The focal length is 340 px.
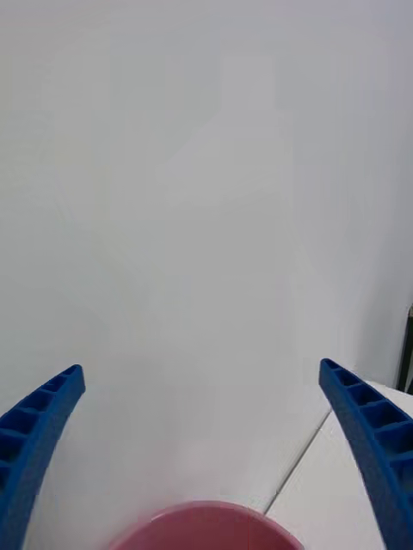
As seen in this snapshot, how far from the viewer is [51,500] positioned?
0.626 ft

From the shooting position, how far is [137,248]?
0.203 metres

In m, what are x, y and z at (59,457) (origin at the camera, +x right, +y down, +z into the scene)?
(-0.082, 0.103, 0.190)

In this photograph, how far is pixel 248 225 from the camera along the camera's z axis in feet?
0.957

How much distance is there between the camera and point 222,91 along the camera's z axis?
233mm

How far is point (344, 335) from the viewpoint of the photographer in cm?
60.2

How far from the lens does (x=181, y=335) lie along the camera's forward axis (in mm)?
251

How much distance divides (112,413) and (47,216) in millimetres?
129

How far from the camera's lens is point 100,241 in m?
0.183

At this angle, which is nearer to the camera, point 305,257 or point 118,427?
point 118,427

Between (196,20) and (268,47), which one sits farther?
(268,47)

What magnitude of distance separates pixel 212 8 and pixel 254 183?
12.3cm

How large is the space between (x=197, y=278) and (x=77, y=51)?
0.153 metres

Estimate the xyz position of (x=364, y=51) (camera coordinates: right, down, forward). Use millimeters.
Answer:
(195, -275, 409)

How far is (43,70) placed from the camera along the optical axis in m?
0.144

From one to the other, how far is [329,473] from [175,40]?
0.589 metres

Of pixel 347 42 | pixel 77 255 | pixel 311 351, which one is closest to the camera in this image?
pixel 77 255

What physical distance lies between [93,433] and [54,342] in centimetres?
7.0

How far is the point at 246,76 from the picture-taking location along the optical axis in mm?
249

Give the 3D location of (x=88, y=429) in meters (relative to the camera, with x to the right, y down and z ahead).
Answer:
(-0.070, 0.092, 0.202)

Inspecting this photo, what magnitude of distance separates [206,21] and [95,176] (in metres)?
0.126

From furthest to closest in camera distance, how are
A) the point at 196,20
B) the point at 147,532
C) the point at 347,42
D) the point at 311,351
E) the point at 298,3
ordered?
the point at 311,351, the point at 347,42, the point at 298,3, the point at 147,532, the point at 196,20
